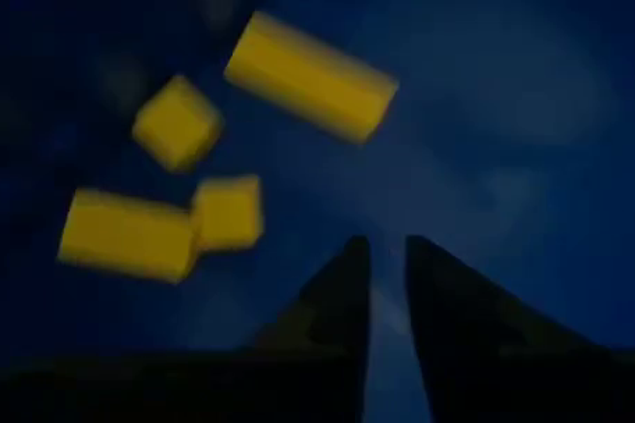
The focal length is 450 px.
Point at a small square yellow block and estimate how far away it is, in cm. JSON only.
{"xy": [178, 124], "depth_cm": 22.6}
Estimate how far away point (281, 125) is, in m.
0.256
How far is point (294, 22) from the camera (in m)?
0.263
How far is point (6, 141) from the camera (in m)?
0.166
